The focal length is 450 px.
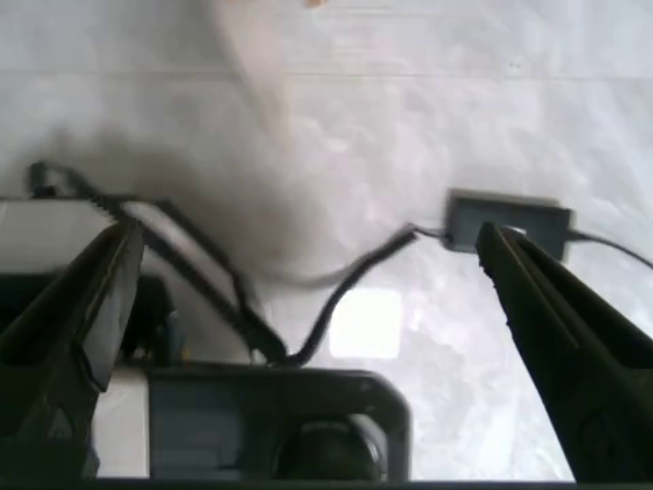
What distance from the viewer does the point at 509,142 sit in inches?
30.71

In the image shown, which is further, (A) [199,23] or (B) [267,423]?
(A) [199,23]

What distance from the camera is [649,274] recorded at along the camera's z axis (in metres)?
0.801

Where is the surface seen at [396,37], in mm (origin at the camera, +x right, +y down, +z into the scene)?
(115, -349, 756)

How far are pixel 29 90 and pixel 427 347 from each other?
0.870m

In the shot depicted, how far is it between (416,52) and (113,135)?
1.802 ft

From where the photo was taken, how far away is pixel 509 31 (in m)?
0.759

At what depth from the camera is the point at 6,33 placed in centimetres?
73.6

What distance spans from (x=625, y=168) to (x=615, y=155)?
0.025 m

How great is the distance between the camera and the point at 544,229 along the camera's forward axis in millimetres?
746

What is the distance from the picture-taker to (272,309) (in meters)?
0.825

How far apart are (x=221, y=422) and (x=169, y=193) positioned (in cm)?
57.5

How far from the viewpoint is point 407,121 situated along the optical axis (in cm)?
77.4

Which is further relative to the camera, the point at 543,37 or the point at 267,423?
the point at 543,37

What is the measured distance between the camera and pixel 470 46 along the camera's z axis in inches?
29.97

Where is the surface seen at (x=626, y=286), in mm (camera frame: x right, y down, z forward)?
(504, 70, 800)

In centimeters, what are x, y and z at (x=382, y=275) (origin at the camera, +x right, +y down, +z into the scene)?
(9.9, 5.5, 81.3)

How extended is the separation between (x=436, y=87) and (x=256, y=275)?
452 millimetres

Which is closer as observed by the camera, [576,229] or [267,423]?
[267,423]

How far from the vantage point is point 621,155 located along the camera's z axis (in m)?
0.776

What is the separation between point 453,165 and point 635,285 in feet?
1.205
